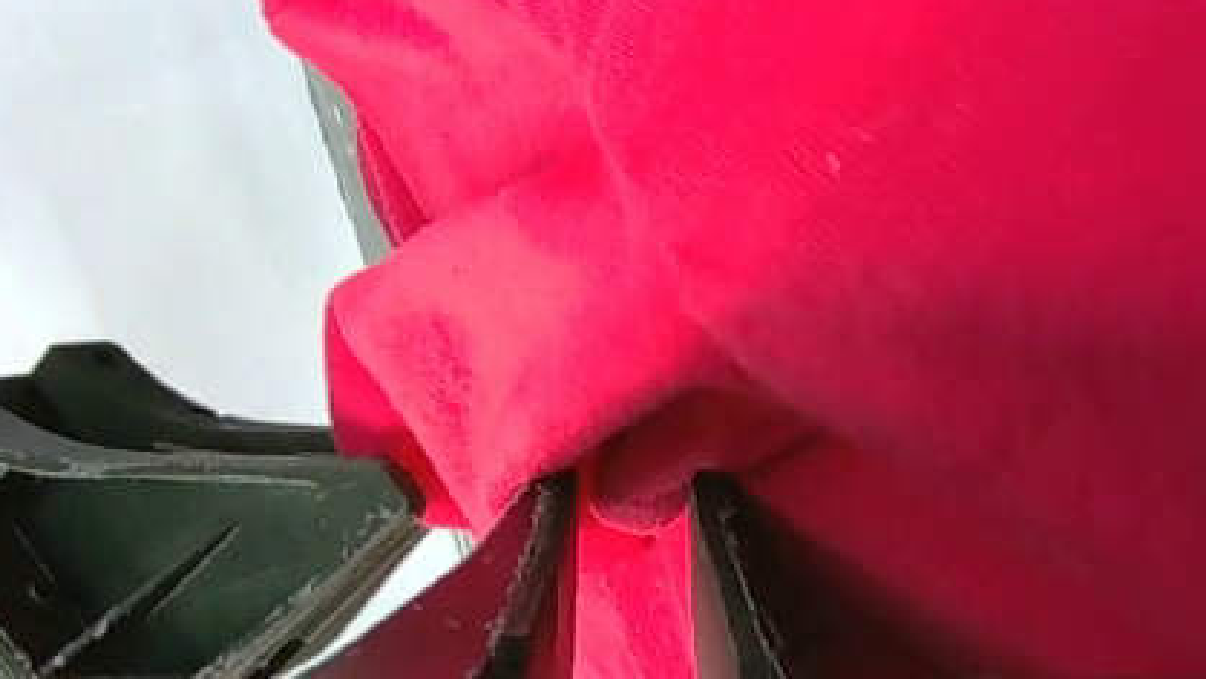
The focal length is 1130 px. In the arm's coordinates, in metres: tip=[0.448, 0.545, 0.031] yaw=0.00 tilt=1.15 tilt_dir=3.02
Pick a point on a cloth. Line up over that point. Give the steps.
Cloth: pixel (951, 90)
Going straight down, the gripper lands at: (631, 492)
Error right in the image ≈ 0.038 m
Error up in the image ≈ 0.080 m
Image right, in the arm's axes = (cos(yaw), sin(yaw)) = (cos(0.00), sin(0.00)) = (1.000, 0.000)
Image up, in the arm's axes = (-sin(yaw), cos(yaw)) = (0.000, 1.000)
Move = error right × image right + error up × image up = 0.038 × (1.000, 0.000) + 0.080 × (0.000, 1.000) = (0.038, 0.080) m
Target = tip + move = (0.448, 0.545) + (0.038, 0.080) = (0.486, 0.625) m
Length of the move = √(0.038² + 0.080²) = 0.089 m
Lined up to begin with (within 0.02 m)? 0.089 ≥ 0.02, so no
